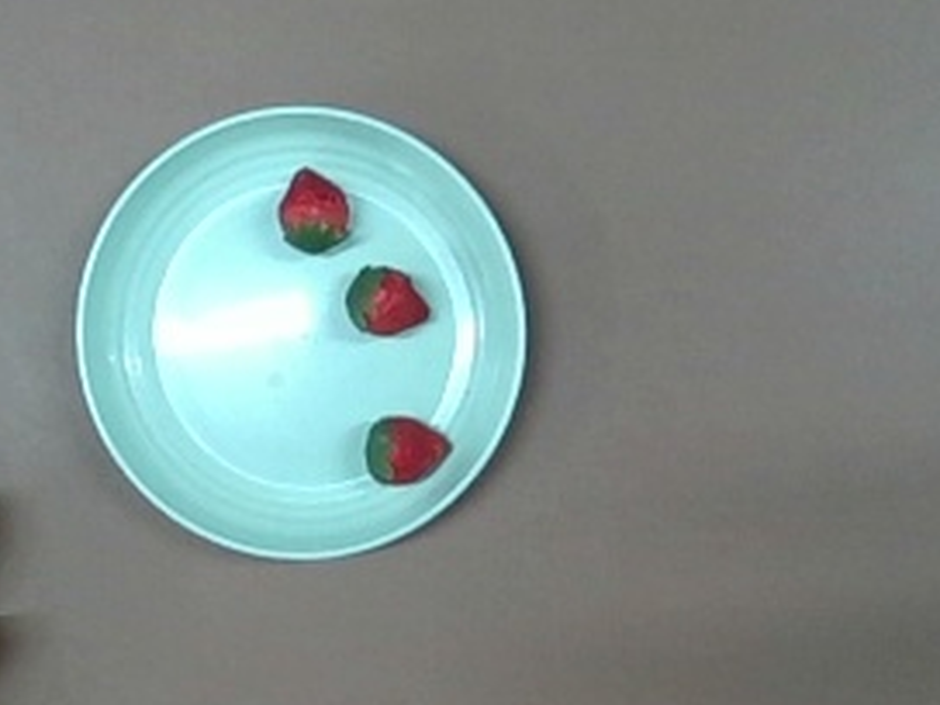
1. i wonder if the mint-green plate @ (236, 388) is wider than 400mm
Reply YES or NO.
NO.
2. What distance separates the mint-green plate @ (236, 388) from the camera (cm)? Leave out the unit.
61.0
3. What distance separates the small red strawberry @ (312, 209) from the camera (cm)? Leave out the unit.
58.2
